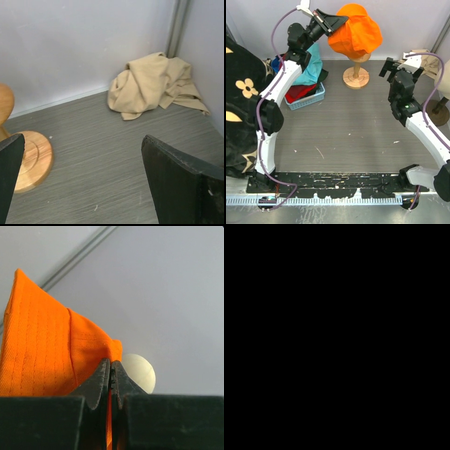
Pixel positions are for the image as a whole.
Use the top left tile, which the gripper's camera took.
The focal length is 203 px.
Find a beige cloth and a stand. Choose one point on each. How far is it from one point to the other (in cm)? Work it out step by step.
Beige cloth: at (156, 86), depth ≈ 49.8 cm
Stand: at (30, 158), depth ≈ 46.6 cm
Difference in the image plane ≈ 34.9 cm
Depth difference = 49.8 − 46.6 = 3.2 cm
Total distance = √(difference in the image plane² + depth difference²) = √(34.9² + 3.2²) = 35.0 cm
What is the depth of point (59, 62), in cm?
53.1
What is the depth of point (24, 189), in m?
0.436
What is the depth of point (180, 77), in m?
0.542
